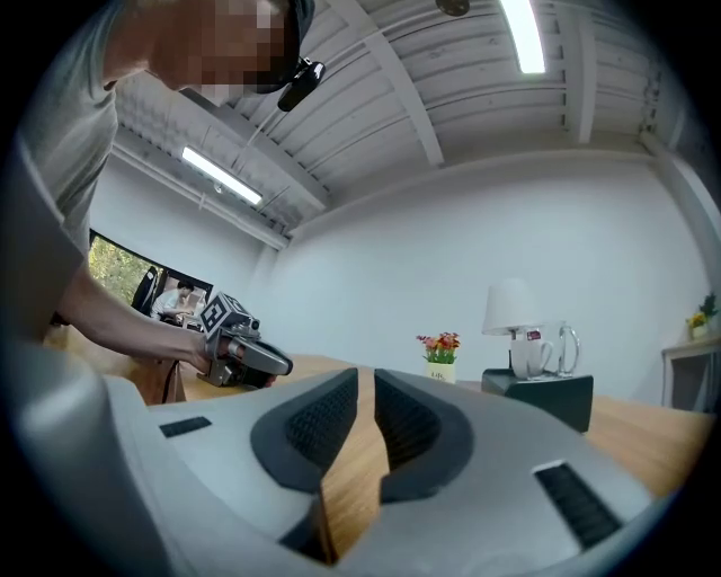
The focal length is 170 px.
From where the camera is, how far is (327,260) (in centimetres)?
225.0

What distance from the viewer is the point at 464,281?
1210 millimetres

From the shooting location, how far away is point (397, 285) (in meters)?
1.545

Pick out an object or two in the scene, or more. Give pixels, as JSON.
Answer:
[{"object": "box", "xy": [540, 396]}, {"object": "mug", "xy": [526, 353]}]

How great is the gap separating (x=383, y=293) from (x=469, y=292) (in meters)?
0.755

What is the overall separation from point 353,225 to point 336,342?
4.836 ft

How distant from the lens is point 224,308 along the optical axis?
9.48 inches

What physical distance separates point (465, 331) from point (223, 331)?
135.4 centimetres

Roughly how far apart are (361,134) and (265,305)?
3.101 metres

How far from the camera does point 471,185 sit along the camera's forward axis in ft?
4.525

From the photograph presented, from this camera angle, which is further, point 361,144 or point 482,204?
point 361,144

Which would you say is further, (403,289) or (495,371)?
(403,289)

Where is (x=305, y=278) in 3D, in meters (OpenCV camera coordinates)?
(-0.809, -0.084, 2.408)

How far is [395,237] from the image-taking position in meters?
1.720

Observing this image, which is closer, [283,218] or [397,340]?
[397,340]

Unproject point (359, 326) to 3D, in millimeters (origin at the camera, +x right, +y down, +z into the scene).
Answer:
(-10, 413, 1641)

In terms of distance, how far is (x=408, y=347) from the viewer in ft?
4.313

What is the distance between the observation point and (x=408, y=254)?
1.573 m
